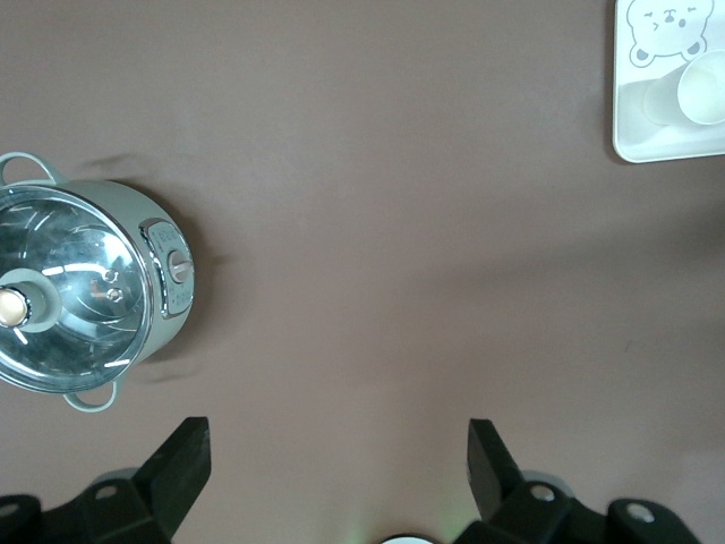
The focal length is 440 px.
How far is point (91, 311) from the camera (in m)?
0.537
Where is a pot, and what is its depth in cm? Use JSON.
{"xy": [96, 265], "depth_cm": 52.6}
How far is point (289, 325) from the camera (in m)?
0.631
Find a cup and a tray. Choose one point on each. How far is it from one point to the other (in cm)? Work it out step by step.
Cup: at (685, 96), depth ≈ 48.9 cm
Tray: at (648, 53), depth ≈ 54.5 cm
Offset across the image ≈ 7.7 cm
Depth offset = 54.5 − 48.9 = 5.6 cm
Straight-line distance = √(offset across the image² + depth offset²) = √(7.7² + 5.6²) = 9.5 cm
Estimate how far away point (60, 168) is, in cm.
59.1
